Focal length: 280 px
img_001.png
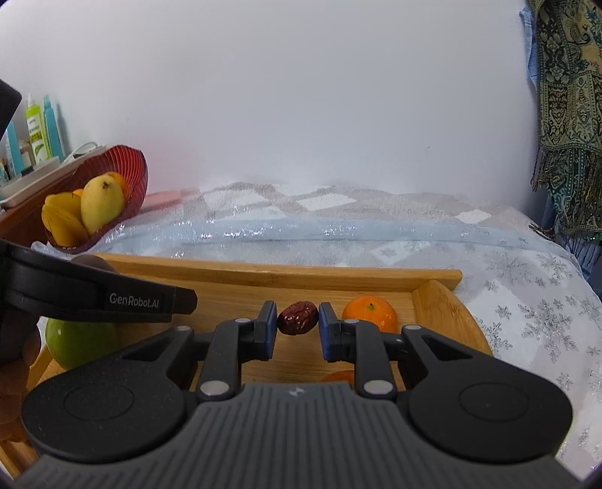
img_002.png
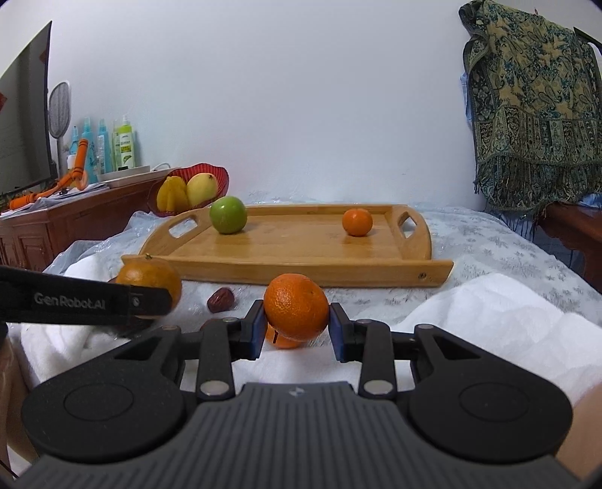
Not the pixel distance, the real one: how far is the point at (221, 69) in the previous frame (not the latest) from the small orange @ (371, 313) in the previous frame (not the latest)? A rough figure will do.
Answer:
492 millimeters.
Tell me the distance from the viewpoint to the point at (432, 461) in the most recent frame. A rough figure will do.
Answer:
33 millimeters.
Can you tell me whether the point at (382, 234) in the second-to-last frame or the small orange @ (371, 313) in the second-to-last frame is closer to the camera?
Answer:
The small orange @ (371, 313) in the second-to-last frame.
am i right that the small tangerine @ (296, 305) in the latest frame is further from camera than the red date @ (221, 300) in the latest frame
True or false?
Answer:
False.
